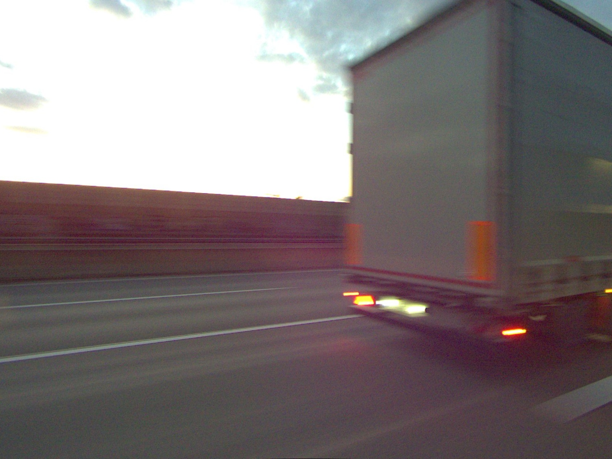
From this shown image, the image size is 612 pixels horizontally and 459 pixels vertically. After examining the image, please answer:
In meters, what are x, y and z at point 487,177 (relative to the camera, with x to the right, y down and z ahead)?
(1.66, -0.46, 3.42)

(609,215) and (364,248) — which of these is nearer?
(364,248)

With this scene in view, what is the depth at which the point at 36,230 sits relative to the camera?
2919cm

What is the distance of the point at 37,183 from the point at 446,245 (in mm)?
34098

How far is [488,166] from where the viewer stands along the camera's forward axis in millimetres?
3411

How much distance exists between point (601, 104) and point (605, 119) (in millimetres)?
225

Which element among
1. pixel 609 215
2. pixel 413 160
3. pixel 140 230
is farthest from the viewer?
pixel 140 230

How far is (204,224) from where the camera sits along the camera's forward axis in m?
35.6

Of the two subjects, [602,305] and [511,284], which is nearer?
[511,284]

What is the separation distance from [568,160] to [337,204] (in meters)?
2.88

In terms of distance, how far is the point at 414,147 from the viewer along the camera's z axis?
282cm

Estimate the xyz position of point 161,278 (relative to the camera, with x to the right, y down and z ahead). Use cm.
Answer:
(-460, 149, 1203)

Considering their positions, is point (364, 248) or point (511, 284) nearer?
point (364, 248)

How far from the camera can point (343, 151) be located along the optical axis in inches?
124

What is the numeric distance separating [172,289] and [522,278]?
8342mm

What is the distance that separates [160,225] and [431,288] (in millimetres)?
33601

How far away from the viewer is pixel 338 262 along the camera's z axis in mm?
3186

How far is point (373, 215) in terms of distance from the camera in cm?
287

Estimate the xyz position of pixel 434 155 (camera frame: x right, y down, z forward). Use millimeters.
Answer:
(1043, -581, 3049)

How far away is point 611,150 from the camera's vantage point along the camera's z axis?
470 centimetres

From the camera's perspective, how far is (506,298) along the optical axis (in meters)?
3.49

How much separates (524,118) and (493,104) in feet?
1.92

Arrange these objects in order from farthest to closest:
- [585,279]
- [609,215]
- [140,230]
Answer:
[140,230], [609,215], [585,279]
